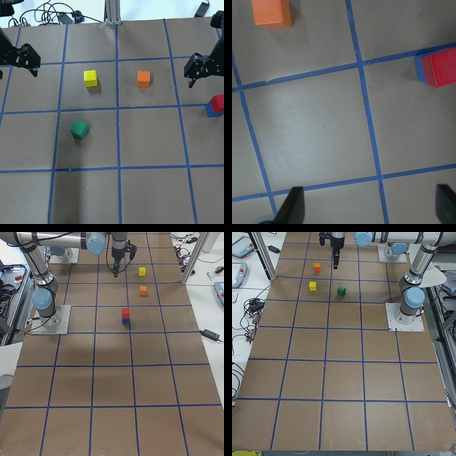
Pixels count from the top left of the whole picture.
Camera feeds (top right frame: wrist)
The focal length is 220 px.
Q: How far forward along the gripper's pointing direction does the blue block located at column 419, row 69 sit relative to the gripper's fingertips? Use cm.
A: 24.3 centimeters
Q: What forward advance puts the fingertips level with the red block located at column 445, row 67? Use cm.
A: 17.3 centimeters
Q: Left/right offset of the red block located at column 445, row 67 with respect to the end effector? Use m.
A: 0.125 meters right
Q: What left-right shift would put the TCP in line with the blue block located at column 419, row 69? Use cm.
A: 10.7 centimeters right
